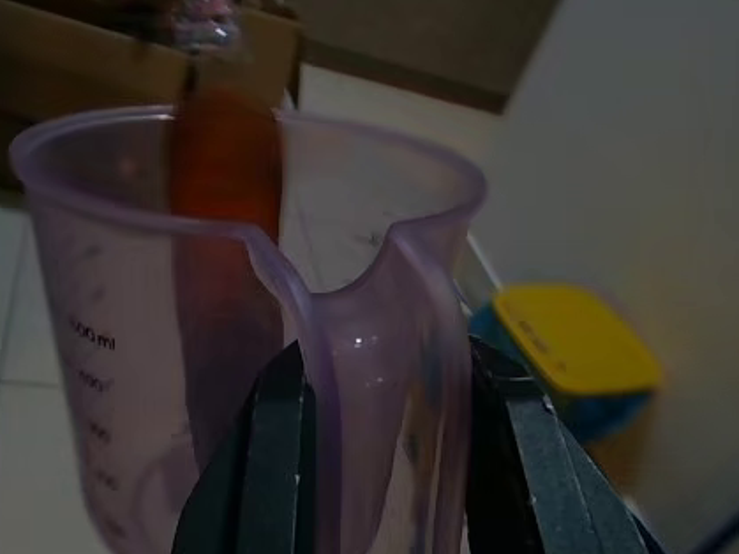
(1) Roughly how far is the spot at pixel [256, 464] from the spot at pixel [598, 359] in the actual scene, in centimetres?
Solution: 100.6cm
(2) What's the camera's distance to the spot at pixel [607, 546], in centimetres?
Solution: 6.8cm
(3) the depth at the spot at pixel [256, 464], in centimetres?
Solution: 7.3cm
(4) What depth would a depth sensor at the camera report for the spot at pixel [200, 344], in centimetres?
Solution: 11.8cm
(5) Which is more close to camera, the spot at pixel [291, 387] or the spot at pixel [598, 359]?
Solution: the spot at pixel [291, 387]
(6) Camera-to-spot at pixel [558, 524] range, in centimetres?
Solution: 6.9cm
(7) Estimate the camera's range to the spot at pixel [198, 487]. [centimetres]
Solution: 7.3cm
